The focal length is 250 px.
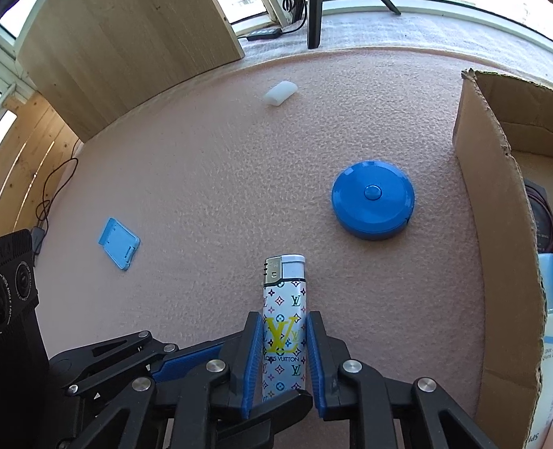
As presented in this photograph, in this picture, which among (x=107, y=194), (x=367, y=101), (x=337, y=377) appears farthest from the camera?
(x=107, y=194)

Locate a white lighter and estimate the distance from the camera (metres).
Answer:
(284,294), 0.120 metres

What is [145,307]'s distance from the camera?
0.18 m

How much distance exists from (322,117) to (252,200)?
0.09m

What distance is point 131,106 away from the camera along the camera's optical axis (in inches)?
16.35

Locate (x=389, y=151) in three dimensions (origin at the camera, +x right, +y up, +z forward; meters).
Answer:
(0.078, 0.054, 0.156)

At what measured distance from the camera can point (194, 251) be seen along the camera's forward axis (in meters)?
0.18

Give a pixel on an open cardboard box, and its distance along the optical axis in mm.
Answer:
(494, 226), 85 mm

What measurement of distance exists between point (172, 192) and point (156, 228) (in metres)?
0.04

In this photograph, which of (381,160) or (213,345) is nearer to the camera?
(213,345)

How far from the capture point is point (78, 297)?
0.24 m

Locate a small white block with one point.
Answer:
[280,93]

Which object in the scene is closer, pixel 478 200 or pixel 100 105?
pixel 478 200

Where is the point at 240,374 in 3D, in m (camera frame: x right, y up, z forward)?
(-0.012, -0.049, 0.070)

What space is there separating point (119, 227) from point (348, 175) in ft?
0.79

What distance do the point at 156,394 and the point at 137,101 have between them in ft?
1.73

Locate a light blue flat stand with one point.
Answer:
(118,248)

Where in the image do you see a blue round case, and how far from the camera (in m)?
(374, 198), 0.132 m

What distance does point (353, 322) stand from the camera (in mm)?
121

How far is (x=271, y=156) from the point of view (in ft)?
0.63

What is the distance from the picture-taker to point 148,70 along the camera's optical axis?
34.0cm

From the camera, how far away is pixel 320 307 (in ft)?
0.43
